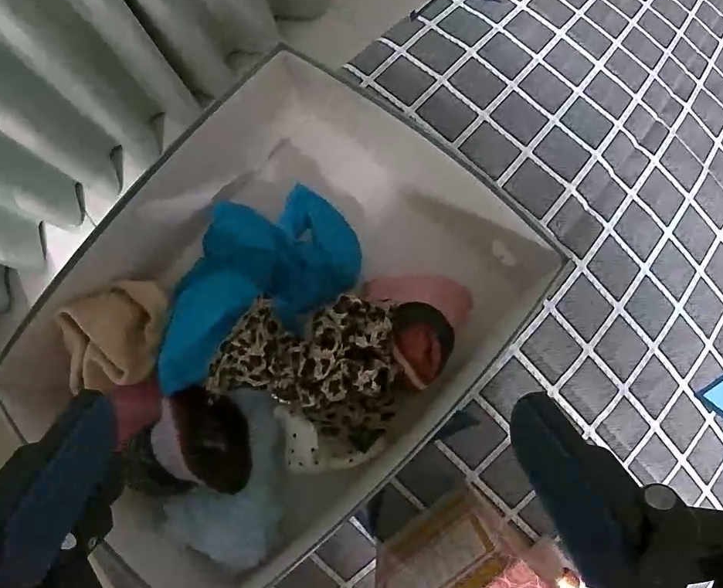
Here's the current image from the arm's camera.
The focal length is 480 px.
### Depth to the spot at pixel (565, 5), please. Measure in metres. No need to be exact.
0.34

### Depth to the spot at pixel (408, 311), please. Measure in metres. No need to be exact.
0.27

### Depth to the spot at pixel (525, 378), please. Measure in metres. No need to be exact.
0.31

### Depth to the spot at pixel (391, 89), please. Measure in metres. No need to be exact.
0.34

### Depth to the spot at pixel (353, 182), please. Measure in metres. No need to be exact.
0.33

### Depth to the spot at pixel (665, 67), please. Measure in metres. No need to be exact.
0.33

